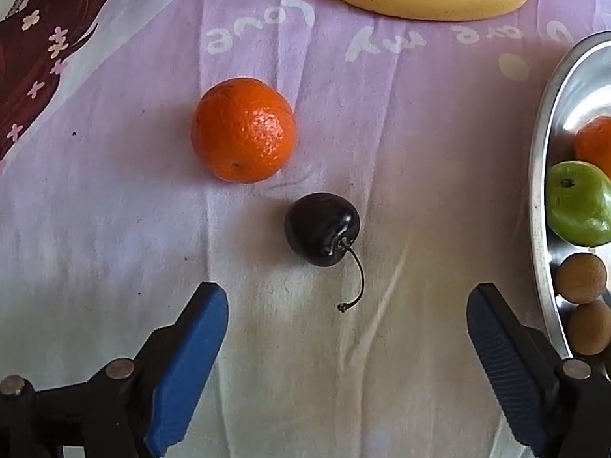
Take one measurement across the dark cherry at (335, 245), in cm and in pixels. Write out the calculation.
True span ≈ 2.2 cm
Endpoints: (311, 264), (359, 227)
Span in the image = √((359 − 311)² + (264 − 227)²) = 61 px
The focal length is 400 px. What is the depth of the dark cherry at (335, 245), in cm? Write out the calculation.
Distance from the camera = focal length × true span ÷ span in the image = 400 × 2.2 ÷ 61 = 14.4 cm
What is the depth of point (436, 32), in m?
0.195
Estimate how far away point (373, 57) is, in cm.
18.1
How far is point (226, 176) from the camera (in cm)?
14.2
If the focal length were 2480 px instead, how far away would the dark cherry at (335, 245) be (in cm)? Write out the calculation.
Distance from the camera = focal length × true span ÷ span in the image = 2480 × 2.2 ÷ 61 = 89.4 cm
